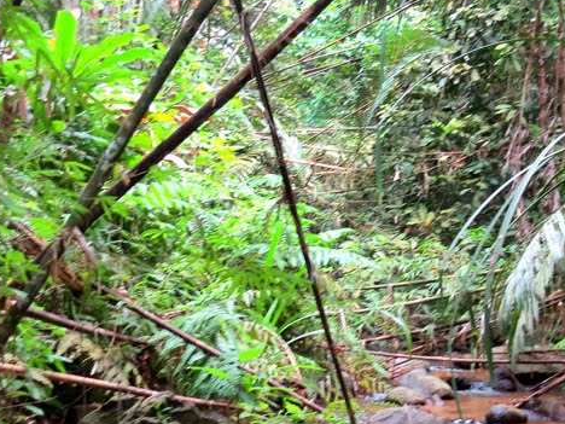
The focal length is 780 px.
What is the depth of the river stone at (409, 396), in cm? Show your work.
Endpoints: (386, 391), (426, 403)
Physical size: about 32.4 cm
Size in pixels = sqrt((426 - 386)^2 + (403 - 391)^2) = 42 px
Distance from the camera = focal length * physical size / size in pixels = 780 * 32.4 / 42 = 601.7 cm
